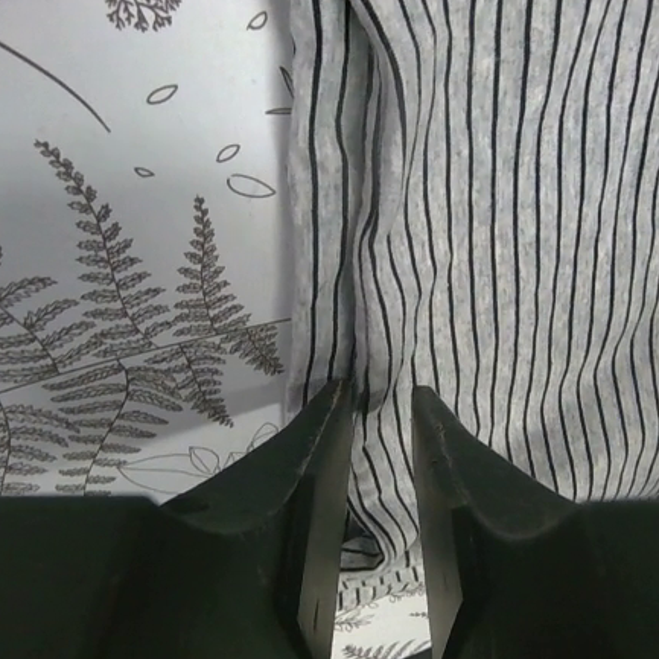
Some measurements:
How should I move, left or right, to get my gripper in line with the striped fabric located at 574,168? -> Right.
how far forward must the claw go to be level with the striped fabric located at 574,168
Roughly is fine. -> 4 cm.
